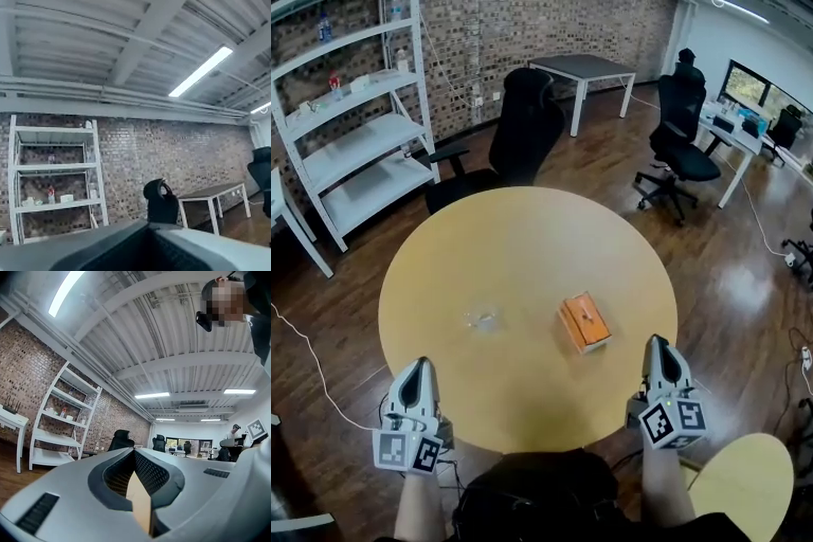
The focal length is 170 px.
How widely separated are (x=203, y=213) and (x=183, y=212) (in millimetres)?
678

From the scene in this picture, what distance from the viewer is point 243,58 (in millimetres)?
2236

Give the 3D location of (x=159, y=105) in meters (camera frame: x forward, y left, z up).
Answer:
(3.082, -0.436, 0.566)

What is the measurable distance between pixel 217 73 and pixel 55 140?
2484 mm

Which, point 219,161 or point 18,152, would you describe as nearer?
point 18,152

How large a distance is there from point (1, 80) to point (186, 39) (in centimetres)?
254.4

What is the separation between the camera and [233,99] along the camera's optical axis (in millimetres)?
3905

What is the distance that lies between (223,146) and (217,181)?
1.02m

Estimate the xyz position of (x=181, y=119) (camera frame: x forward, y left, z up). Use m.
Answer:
(3.666, -1.027, 0.352)

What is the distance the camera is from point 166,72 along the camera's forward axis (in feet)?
9.40

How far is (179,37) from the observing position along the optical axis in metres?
2.12

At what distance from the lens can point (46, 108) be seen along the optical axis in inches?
95.93

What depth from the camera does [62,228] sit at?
1996 millimetres

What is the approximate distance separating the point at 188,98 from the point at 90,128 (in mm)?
2303

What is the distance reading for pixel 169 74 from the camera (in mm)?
2928

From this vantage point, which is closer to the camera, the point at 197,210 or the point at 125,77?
the point at 125,77

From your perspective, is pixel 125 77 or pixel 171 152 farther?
pixel 171 152

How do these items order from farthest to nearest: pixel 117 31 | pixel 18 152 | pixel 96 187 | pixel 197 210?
pixel 197 210
pixel 96 187
pixel 18 152
pixel 117 31

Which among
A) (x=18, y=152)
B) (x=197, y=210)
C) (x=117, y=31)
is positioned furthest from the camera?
(x=197, y=210)

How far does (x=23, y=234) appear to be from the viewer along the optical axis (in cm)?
170.8

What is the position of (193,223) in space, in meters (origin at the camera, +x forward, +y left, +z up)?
(2.849, -1.068, -1.650)

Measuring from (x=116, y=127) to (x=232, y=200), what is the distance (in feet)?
10.49

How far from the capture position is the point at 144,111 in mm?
3268
